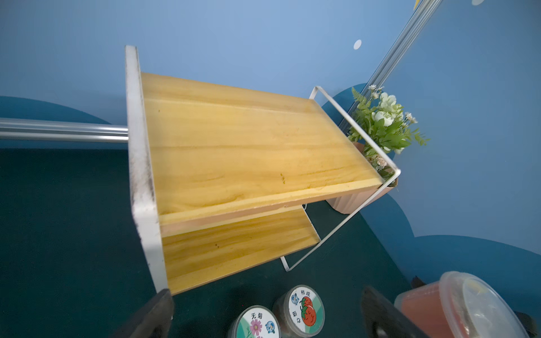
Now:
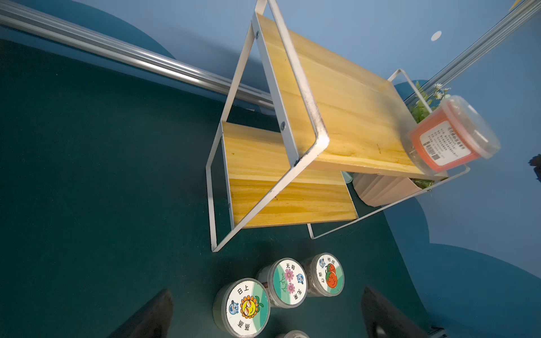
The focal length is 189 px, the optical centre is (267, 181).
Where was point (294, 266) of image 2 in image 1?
[261, 314]
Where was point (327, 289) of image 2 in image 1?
[305, 329]
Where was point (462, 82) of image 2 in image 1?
[395, 76]
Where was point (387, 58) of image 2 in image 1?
[320, 72]
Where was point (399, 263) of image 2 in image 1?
[390, 267]
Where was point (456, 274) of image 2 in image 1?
[448, 264]
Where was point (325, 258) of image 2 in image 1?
[298, 291]
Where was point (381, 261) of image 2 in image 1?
[370, 270]
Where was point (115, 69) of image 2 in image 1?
[44, 147]
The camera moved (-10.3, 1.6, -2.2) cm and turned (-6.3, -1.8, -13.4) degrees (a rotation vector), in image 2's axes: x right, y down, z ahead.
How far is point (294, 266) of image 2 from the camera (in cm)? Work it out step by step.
Same point in image 1: (261, 314)
Lens distortion: small, but non-square pixels can throw off triangulation
Estimated depth ≈ 37.9 cm
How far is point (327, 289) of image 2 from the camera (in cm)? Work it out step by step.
Same point in image 1: (305, 329)
Lens distortion: small, but non-square pixels can throw off triangulation
Estimated depth ≈ 39.1 cm
